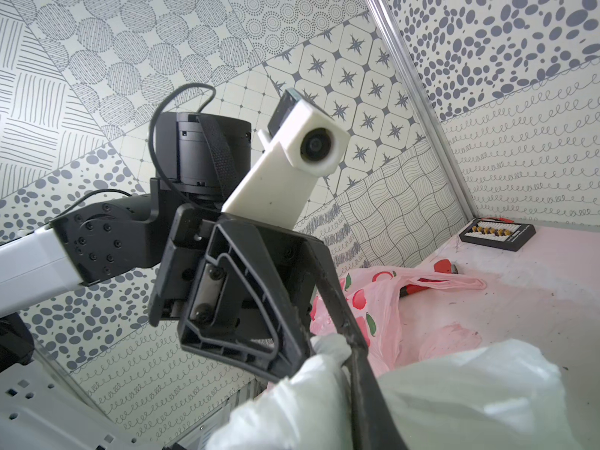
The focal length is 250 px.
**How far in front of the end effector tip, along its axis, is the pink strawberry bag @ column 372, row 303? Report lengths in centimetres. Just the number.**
26.9

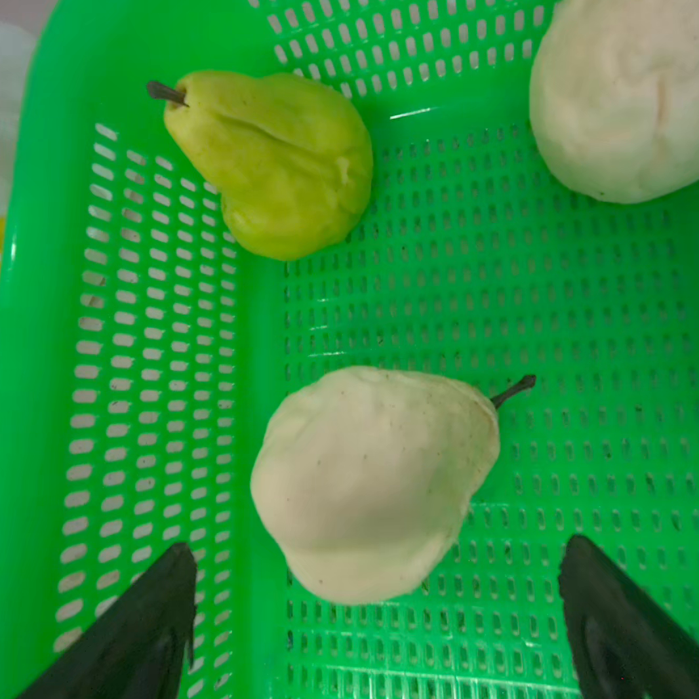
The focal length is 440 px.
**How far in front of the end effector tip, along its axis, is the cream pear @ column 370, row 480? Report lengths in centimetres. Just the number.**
2.6

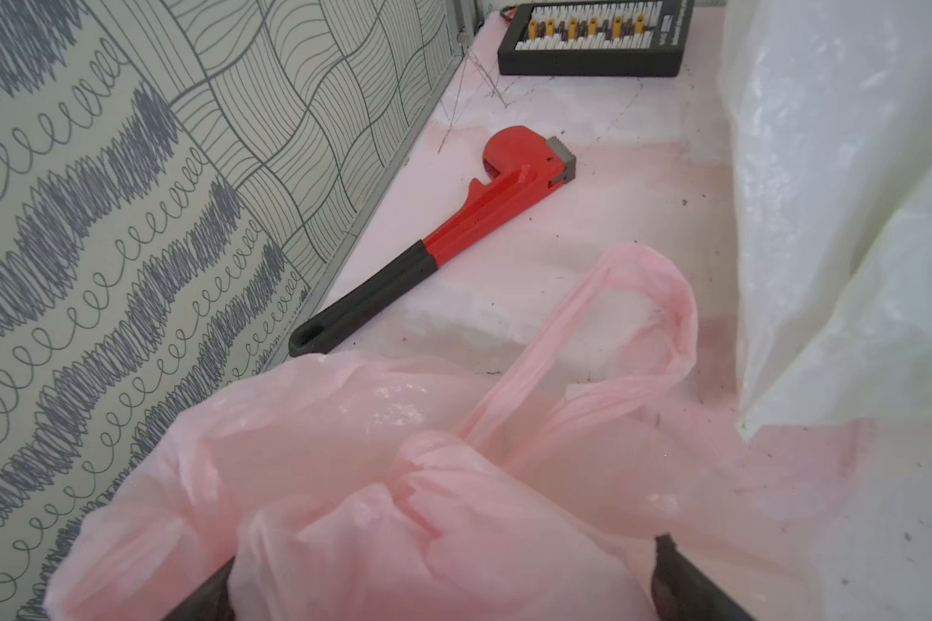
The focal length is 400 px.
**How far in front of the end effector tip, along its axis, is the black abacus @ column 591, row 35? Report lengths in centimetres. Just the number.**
33.1

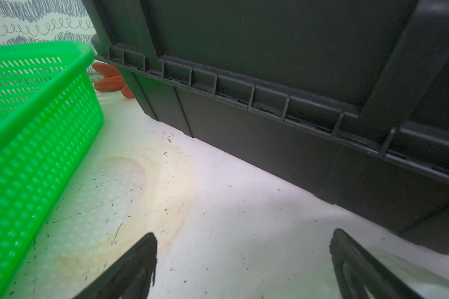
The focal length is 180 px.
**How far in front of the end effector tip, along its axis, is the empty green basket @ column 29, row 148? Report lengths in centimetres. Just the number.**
7.7

